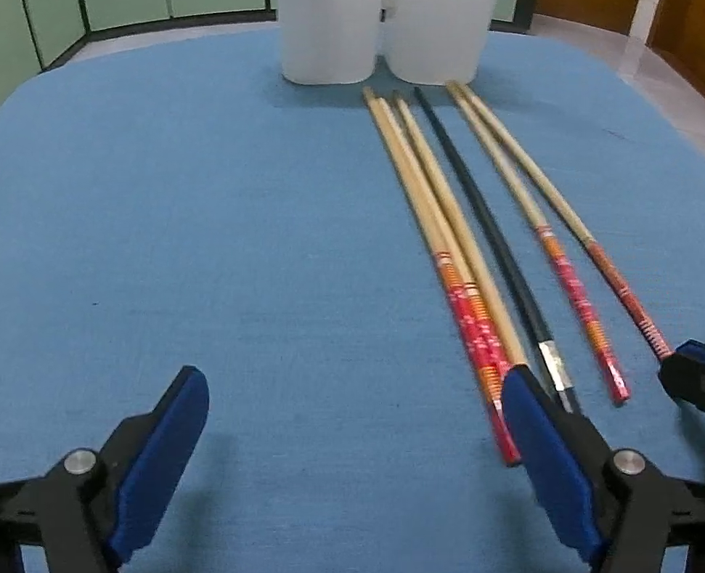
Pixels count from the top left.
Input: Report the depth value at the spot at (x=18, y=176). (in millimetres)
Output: Estimated at 219 millimetres.
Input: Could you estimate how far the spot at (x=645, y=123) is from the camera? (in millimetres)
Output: Approximately 288 millimetres.
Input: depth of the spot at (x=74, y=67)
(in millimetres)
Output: Roughly 317 millimetres from the viewpoint.
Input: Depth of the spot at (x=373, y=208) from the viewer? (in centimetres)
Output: Approximately 20.5 centimetres.
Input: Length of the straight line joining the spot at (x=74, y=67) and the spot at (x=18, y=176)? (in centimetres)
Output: It comes to 17.0 centimetres.
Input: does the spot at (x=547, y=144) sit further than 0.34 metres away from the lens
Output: No
